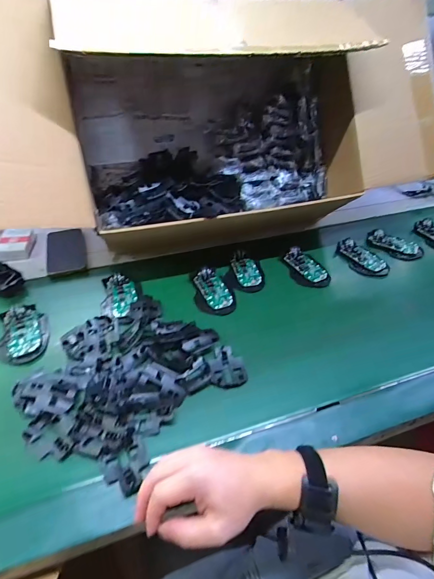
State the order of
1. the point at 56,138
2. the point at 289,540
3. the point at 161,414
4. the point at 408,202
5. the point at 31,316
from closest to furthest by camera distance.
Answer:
1. the point at 289,540
2. the point at 161,414
3. the point at 56,138
4. the point at 31,316
5. the point at 408,202

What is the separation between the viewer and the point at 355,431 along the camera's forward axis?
17.81 inches

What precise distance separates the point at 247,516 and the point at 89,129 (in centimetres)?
67.1

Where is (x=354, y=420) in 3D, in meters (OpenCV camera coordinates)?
(0.191, 0.182, 0.461)

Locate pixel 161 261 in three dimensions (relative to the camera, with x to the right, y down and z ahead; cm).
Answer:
(-17.3, -8.7, 104.1)

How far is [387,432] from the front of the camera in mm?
456

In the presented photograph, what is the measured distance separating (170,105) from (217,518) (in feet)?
2.370

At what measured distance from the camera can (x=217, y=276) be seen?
637 mm

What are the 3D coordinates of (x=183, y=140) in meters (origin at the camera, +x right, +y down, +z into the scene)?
(-0.069, -0.307, 0.685)

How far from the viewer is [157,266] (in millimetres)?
1043

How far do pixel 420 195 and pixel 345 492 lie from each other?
86.6 centimetres

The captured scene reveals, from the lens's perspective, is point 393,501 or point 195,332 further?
point 195,332

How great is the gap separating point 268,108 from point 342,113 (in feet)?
0.488

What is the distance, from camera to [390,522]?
1.111ft

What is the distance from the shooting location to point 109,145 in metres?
0.648

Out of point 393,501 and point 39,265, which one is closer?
point 393,501

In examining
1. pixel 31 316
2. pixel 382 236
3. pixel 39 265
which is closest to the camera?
pixel 31 316

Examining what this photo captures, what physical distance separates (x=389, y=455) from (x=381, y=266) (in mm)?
415

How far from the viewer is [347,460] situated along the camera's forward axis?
0.369 meters

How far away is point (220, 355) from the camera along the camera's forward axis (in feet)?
1.664

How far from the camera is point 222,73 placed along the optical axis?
0.696 m

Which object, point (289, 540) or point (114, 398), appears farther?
point (114, 398)

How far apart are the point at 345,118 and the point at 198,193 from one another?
12.81 inches
